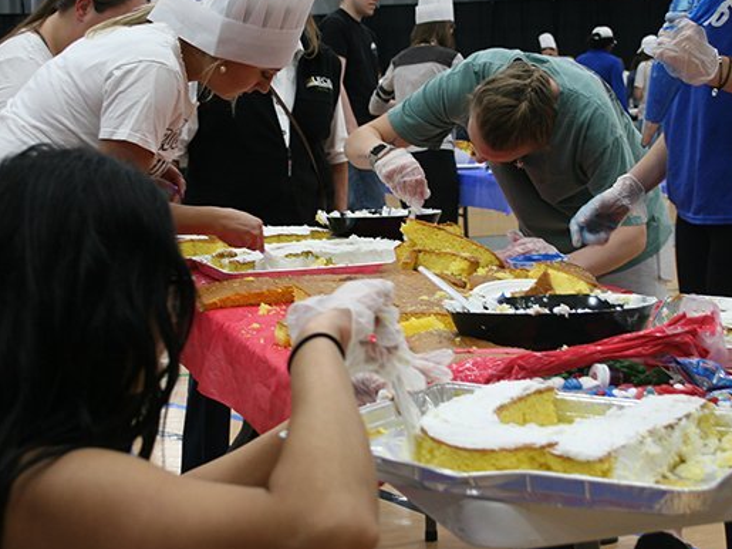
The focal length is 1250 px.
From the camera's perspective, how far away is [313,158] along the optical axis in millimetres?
3641

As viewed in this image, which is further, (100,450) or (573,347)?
(573,347)

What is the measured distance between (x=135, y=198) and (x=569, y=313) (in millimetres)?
790

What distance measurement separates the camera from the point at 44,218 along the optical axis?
1.13 m

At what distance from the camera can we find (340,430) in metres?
1.09

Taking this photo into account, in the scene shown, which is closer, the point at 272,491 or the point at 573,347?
the point at 272,491

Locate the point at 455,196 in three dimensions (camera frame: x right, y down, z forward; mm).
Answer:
(413, -357, 5754)

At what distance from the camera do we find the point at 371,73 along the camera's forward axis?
19.3 feet

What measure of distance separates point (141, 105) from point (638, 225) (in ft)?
3.36

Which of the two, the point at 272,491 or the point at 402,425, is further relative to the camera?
the point at 402,425

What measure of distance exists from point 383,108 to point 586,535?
4.88 metres

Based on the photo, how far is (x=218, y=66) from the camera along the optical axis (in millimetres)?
2660

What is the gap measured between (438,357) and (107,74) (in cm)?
120

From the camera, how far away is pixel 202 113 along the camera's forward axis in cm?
339

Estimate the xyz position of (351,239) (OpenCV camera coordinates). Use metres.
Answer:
(-0.03, -0.08, 2.86)

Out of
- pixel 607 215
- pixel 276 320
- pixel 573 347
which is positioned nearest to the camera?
pixel 573 347

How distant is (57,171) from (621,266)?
5.82ft

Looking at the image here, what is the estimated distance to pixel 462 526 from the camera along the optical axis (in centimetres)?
114

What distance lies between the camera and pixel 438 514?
1.19 metres

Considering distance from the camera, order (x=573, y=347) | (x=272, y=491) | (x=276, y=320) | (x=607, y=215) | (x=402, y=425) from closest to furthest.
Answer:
1. (x=272, y=491)
2. (x=402, y=425)
3. (x=573, y=347)
4. (x=276, y=320)
5. (x=607, y=215)

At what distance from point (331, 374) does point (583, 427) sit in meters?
0.26

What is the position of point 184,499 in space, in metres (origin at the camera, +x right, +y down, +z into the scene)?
(-0.15, 0.19, 1.04)

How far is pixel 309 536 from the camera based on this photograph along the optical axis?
1.03 metres
